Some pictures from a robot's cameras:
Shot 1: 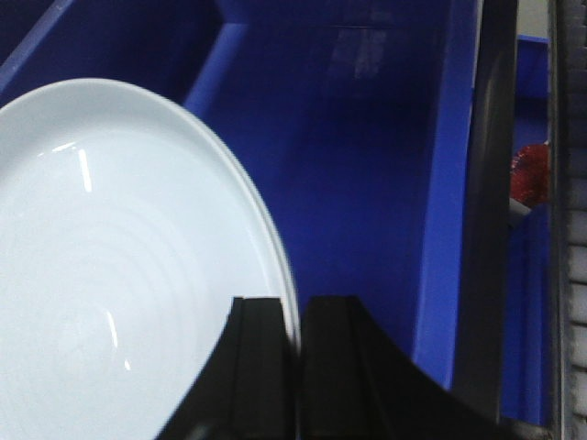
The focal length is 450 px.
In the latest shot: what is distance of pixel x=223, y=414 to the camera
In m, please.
~0.076 meters

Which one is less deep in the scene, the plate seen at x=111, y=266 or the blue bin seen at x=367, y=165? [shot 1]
the plate

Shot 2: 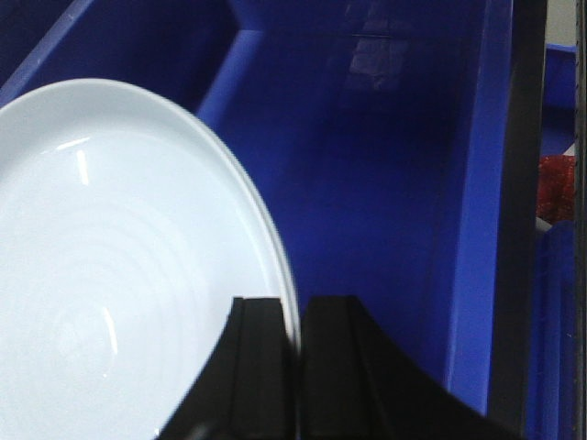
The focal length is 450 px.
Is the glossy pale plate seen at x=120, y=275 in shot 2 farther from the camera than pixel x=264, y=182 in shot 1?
no

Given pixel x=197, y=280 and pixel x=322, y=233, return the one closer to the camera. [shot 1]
pixel x=197, y=280

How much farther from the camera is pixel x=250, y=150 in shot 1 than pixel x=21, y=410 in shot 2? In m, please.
0.324 meters

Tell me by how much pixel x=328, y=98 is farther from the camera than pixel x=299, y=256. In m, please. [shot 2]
~0.095 meters

